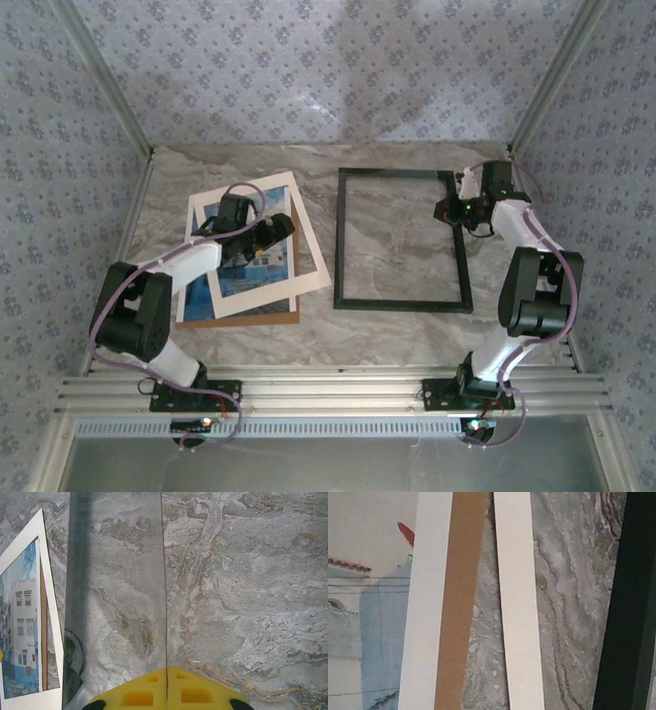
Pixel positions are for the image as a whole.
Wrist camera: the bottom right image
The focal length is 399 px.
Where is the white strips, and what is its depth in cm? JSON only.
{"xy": [423, 642], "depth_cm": 16.5}
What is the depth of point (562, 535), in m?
0.218
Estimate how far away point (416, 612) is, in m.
0.163
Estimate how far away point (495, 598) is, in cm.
19.1
